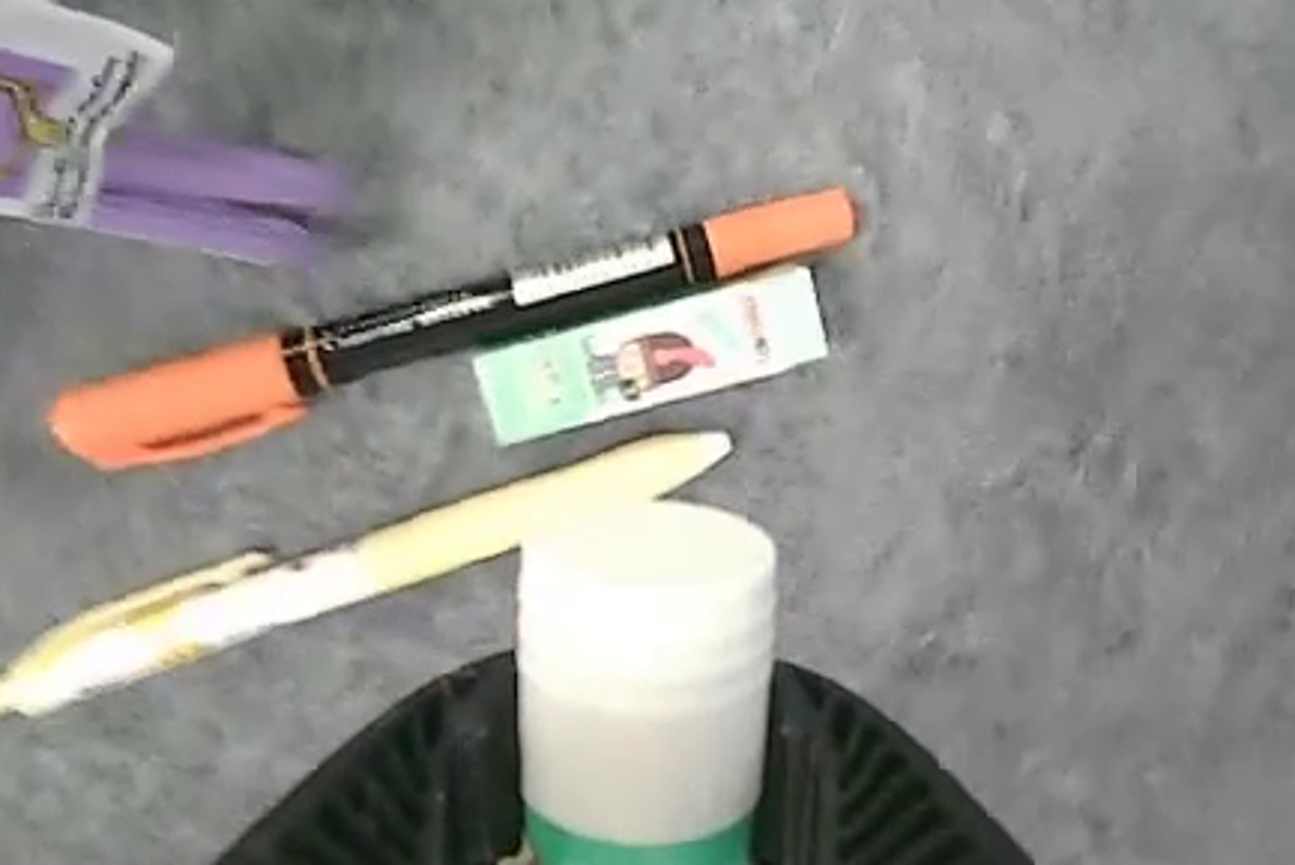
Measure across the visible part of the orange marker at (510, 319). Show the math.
True span ≈ 14.0 cm
Opposite edges: (58, 440), (856, 228)
Span in pixels = √((856 − 58)² + (440 − 228)²) = 826 px
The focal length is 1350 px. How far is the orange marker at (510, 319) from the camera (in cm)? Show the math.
Depth = focal length × true span ÷ span in pixels = 1350 × 14.0 ÷ 826 = 22.9 cm
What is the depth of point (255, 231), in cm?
22.3
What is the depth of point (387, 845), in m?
0.101
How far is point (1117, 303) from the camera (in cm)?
25.0
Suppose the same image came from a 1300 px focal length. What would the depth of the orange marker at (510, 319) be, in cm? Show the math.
Depth = focal length × true span ÷ span in pixels = 1300 × 14.0 ÷ 826 = 22.0 cm
